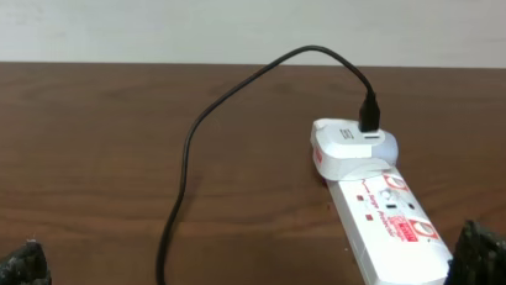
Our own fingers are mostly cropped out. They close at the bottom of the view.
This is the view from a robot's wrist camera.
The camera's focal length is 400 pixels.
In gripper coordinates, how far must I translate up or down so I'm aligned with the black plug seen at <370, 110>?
down: 5.7cm

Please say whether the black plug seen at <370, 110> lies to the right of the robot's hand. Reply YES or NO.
YES

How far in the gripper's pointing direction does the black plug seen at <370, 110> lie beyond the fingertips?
24.3cm

